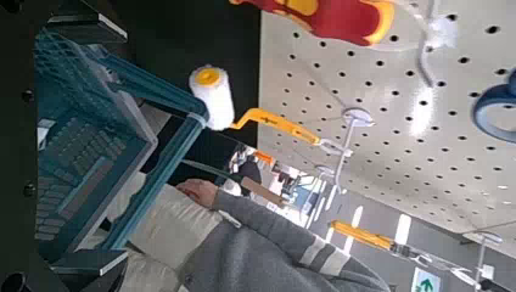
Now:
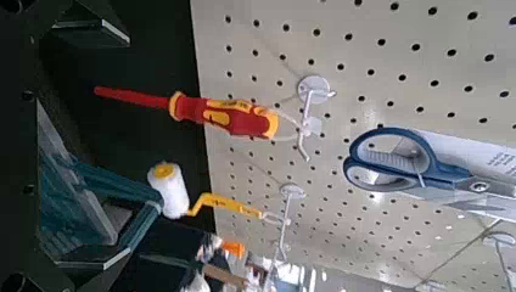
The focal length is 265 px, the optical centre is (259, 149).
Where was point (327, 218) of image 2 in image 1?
[391, 153]
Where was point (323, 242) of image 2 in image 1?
[374, 175]
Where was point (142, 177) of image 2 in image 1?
[184, 81]
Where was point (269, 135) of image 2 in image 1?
[373, 41]
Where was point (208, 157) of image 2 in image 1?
[261, 64]
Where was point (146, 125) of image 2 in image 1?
[188, 15]
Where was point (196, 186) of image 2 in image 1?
[244, 99]
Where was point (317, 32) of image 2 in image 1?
out of view
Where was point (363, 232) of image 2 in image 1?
[428, 174]
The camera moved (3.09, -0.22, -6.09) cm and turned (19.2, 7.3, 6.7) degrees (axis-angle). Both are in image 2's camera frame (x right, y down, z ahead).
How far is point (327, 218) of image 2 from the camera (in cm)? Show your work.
Match in image 1: (391, 153)
Lens distortion: small
With the camera's turn undone = (391, 153) rotated by (-19.2, -7.3, -6.7) degrees = (361, 229)
Shift in x = 361 − 327 = 34 px
Pixels from centre = 361 − 259 = 102 px
Depth = (focal length × move right − pixels from centre × move ahead) ÷ shift = (265 × 3.09 − 102 × (-6.09)) ÷ 34 = (818.85 − (-621.18)) ÷ 34 = 1440.03 ÷ 34 = 42.4 cm
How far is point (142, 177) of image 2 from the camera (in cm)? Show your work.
Match in image 1: (184, 81)
Lens distortion: small
With the camera's turn undone = (184, 81) rotated by (-19.2, -7.3, -6.7) degrees = (146, 182)
Shift in y = 182 − 177 = 5 px, too small to triangulate
Depth by eye ≈ 50.7 cm
